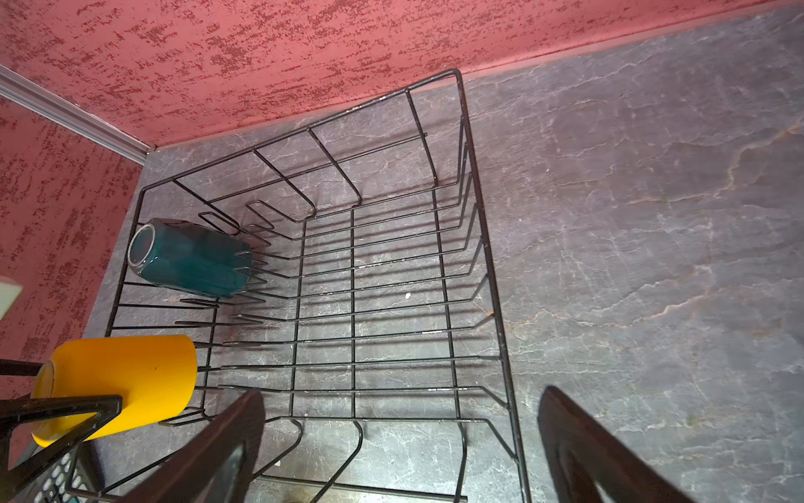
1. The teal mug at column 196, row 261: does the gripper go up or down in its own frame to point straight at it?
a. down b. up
a. down
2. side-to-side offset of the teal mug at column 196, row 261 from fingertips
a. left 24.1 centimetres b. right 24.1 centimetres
a. left 24.1 centimetres
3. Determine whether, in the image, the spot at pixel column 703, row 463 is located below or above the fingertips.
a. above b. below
b. below
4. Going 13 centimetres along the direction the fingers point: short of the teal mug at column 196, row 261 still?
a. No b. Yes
b. Yes
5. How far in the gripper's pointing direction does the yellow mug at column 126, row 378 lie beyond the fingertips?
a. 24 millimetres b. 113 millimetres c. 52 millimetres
b. 113 millimetres
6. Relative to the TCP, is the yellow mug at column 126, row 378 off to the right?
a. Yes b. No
b. No
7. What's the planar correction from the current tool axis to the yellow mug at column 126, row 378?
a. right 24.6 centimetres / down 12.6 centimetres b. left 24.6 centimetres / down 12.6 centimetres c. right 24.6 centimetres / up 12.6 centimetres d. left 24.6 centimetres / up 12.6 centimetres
b. left 24.6 centimetres / down 12.6 centimetres
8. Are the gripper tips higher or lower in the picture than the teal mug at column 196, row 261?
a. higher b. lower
b. lower
